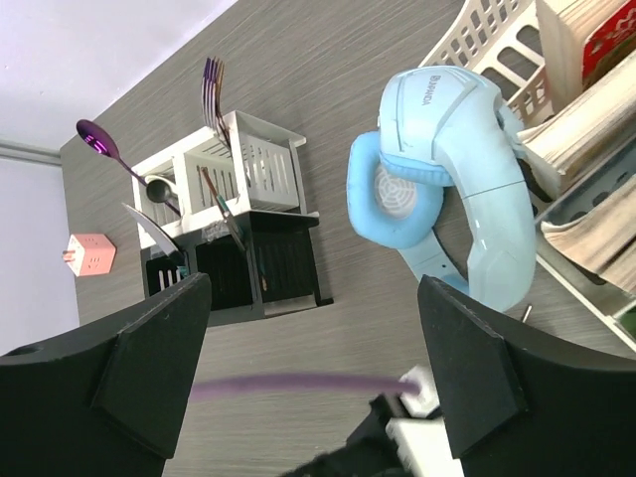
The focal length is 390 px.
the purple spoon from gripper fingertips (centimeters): 43
